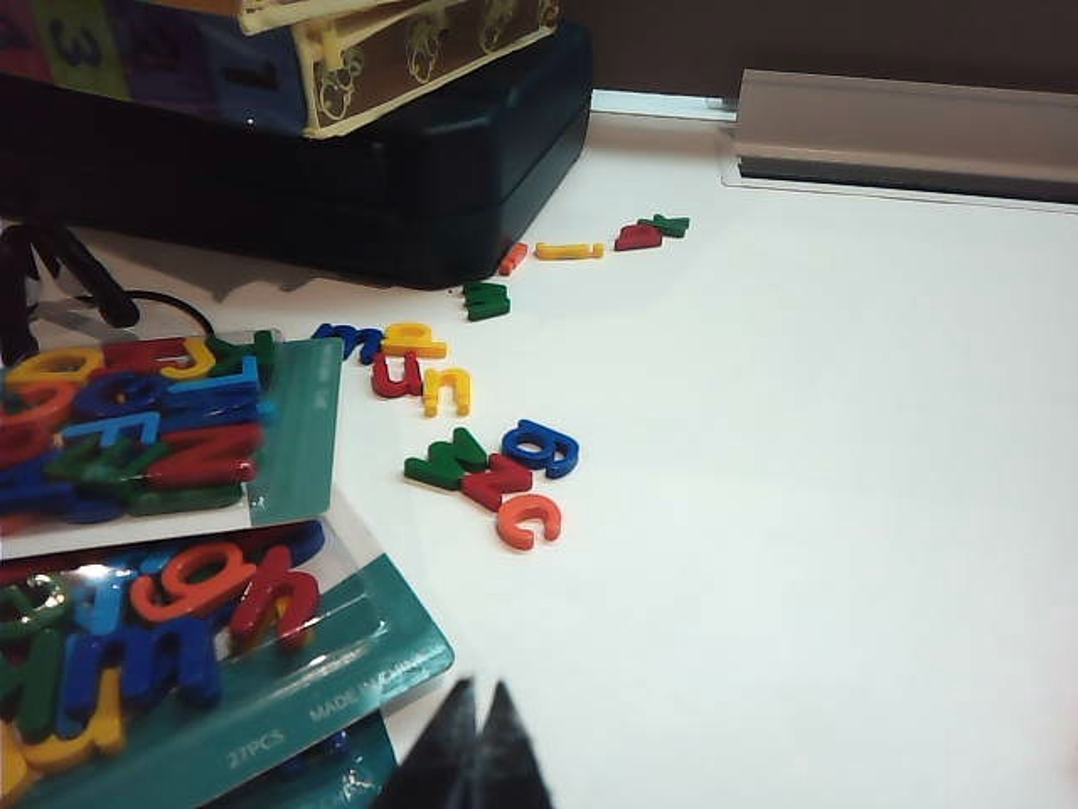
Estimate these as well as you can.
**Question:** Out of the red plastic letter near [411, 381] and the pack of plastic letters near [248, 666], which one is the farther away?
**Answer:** the red plastic letter

